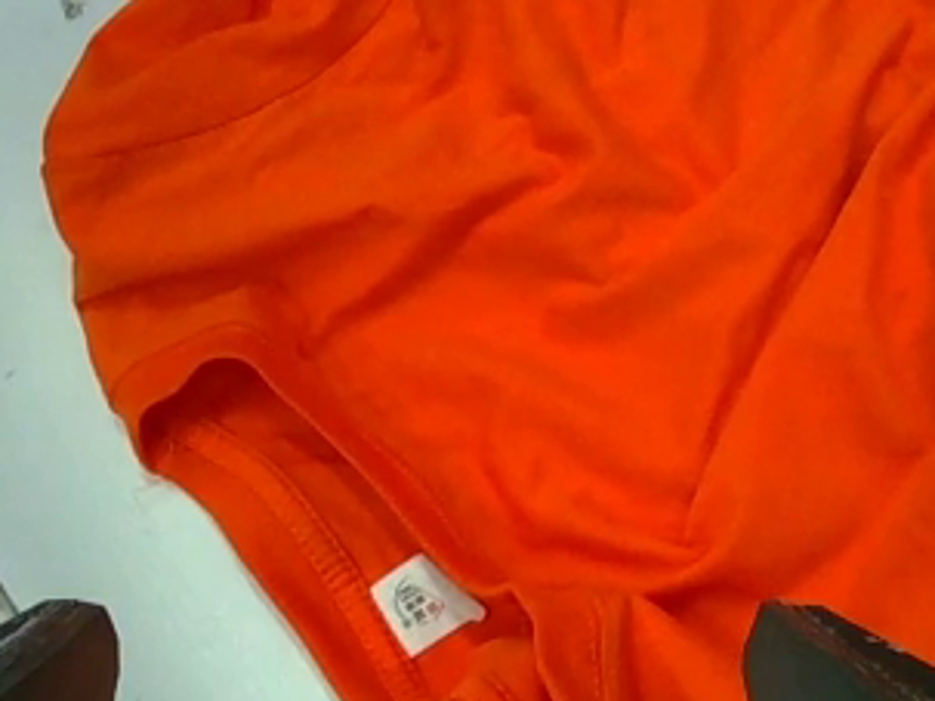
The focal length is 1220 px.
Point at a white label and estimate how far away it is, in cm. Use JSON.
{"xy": [418, 600], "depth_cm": 37.4}
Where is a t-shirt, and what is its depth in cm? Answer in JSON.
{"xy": [615, 239], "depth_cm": 37.3}
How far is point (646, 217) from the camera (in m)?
0.372
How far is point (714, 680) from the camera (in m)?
0.322
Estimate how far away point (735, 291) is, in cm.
35.2
